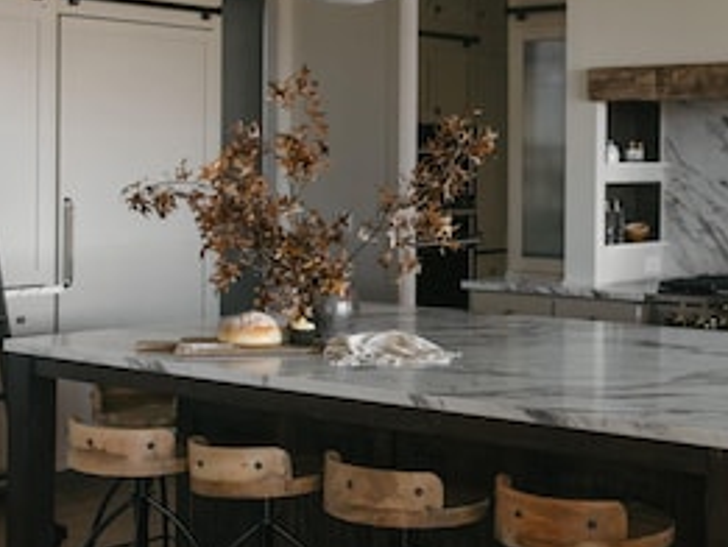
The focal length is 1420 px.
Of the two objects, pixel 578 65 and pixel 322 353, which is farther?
pixel 578 65

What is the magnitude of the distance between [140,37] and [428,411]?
3.72 meters

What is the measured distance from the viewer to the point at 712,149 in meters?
6.16

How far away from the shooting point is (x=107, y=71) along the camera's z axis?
6349mm

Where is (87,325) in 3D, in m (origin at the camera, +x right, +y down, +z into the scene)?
(-1.18, 0.22, 6.37)

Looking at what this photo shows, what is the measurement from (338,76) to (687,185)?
6.90 ft

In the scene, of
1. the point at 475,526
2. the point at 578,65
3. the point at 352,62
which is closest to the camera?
the point at 475,526

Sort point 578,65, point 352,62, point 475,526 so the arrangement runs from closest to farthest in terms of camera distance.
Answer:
point 475,526
point 578,65
point 352,62

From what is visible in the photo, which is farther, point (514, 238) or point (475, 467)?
point (514, 238)

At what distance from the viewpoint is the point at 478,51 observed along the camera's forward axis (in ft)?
27.0

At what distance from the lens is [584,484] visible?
3.40 m

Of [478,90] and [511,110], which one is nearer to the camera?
[511,110]

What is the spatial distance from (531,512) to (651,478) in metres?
0.49

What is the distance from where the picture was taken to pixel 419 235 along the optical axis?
4.02 metres

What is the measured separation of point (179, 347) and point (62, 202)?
2.42 meters

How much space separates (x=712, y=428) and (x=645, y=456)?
17cm

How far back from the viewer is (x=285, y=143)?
3.96 metres

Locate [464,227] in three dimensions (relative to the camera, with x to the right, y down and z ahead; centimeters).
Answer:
(57, -26, 806)

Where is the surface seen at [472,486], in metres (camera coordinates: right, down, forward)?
(0.28, 0.55, 3.68)

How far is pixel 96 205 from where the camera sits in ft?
20.8

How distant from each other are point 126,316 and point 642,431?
161 inches

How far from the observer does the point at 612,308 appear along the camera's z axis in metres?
5.78

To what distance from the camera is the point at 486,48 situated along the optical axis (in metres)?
8.26
